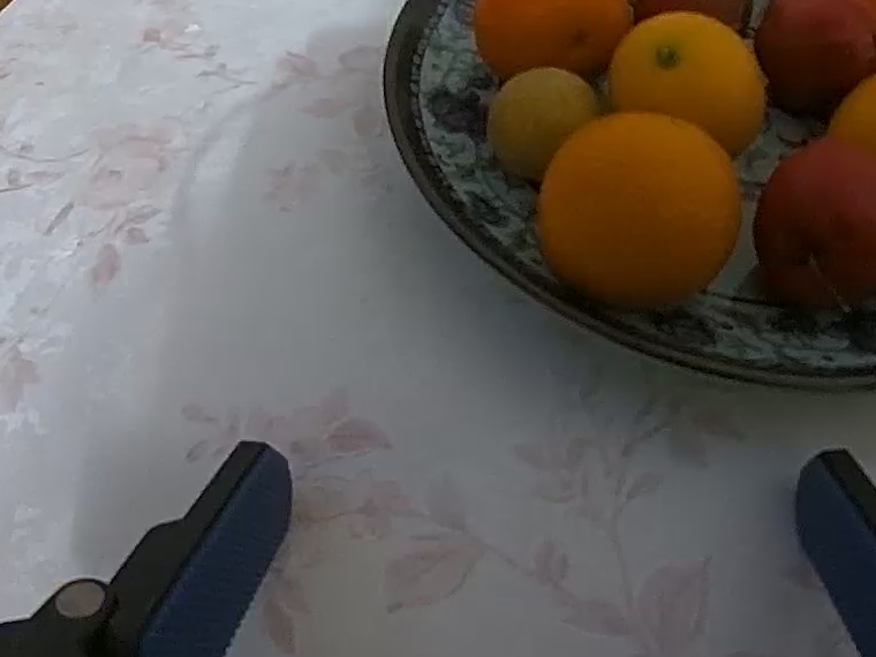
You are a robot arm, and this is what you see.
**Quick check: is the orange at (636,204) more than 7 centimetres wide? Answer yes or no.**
no

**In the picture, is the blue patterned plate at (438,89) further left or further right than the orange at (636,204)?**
left

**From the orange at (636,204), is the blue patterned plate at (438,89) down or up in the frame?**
up

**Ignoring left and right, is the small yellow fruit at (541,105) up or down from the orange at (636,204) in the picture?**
up

